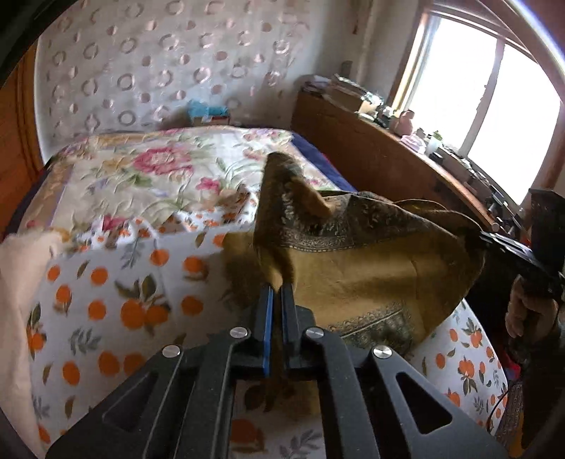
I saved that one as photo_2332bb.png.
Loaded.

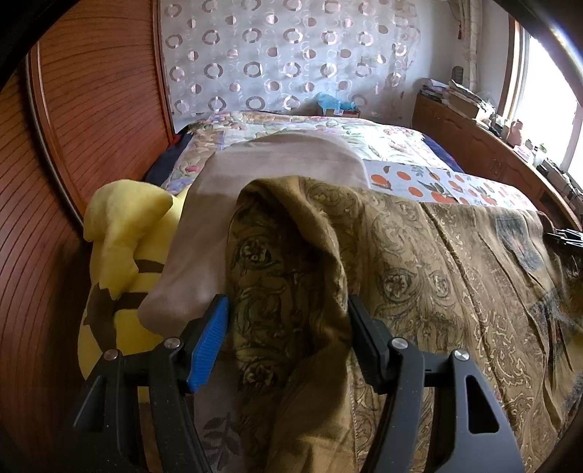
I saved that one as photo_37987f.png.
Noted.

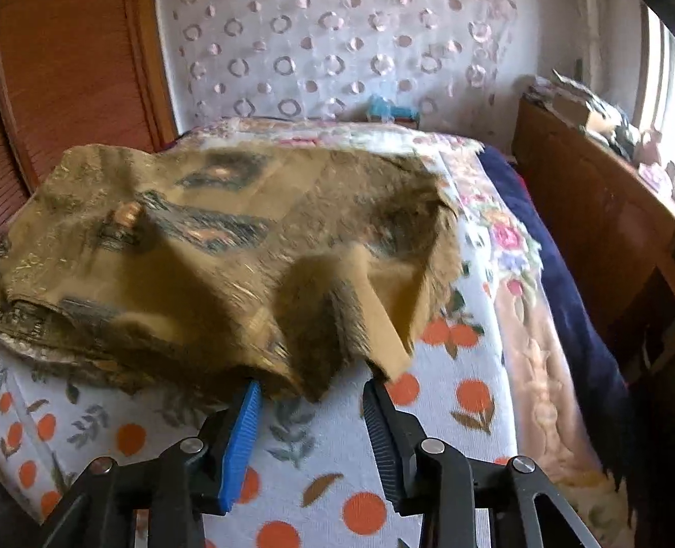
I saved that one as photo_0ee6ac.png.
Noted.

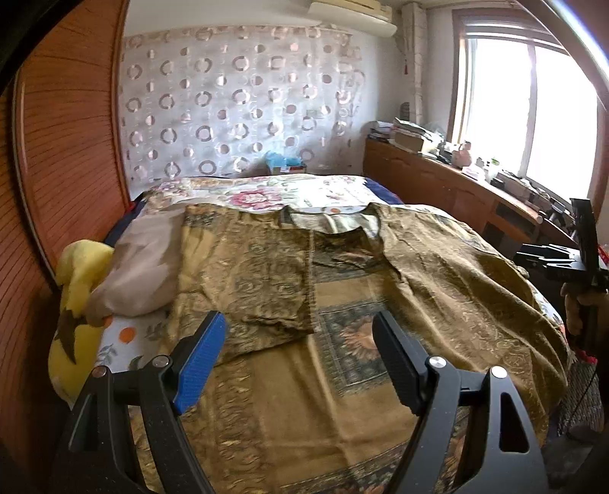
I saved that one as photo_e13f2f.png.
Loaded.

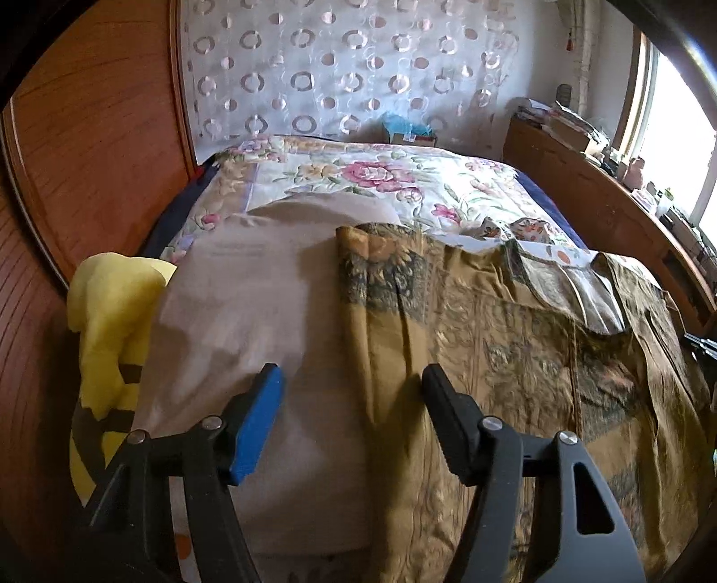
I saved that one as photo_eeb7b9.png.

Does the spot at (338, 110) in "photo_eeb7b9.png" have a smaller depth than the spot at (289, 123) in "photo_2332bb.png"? Yes
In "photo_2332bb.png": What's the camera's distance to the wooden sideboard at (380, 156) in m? 1.3
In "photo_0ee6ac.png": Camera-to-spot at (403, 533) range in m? 0.1
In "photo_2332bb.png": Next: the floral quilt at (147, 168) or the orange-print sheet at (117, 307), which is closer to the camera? orange-print sheet
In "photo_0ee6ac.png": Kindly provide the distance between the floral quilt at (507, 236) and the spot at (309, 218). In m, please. 0.7
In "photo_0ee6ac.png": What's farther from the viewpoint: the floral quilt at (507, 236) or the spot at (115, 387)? floral quilt at (507, 236)
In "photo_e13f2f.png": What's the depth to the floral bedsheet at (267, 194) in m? 1.2
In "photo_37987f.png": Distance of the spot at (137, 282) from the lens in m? 0.2
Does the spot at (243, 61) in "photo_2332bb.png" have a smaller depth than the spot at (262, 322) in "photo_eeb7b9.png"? No
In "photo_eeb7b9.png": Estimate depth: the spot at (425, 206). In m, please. 0.8
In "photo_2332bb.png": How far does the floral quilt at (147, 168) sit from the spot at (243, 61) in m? 1.3
